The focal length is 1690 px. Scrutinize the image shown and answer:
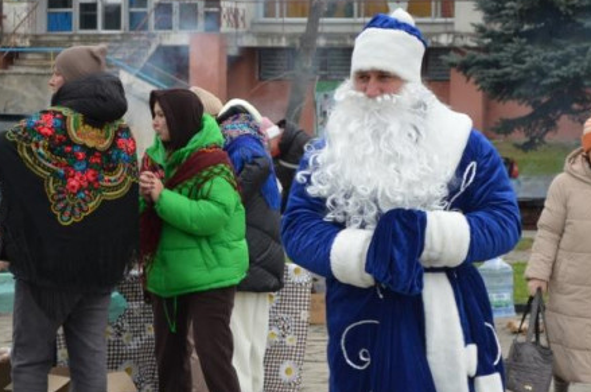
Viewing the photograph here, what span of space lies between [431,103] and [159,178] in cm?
296

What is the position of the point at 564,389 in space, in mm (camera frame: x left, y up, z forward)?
(-1479, -1065, 9239)

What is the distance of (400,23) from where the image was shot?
16.4 feet

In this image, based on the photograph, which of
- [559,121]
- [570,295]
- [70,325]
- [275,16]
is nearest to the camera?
[70,325]

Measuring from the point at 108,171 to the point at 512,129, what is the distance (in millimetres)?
26139

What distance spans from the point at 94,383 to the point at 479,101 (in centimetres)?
3307

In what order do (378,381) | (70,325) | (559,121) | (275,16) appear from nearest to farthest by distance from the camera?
(378,381)
(70,325)
(559,121)
(275,16)

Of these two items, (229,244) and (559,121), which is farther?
(559,121)

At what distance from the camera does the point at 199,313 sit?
7776 millimetres

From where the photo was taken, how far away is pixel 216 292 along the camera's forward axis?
308 inches

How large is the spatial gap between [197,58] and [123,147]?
1336 inches

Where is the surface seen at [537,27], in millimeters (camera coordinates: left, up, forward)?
(-4411, 3062, 30788)

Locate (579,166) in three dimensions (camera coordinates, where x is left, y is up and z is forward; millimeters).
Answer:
(-1542, 161, 9161)

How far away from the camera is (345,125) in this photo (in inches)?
196

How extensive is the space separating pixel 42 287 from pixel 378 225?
2.87 meters

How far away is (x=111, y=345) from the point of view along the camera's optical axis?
925 cm

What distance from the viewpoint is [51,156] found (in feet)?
23.6

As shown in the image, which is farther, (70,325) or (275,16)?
(275,16)

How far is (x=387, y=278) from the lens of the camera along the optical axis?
183 inches

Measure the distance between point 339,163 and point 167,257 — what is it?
300cm

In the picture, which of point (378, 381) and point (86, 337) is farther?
point (86, 337)

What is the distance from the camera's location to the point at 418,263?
4688mm

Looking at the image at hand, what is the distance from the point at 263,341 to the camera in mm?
9274
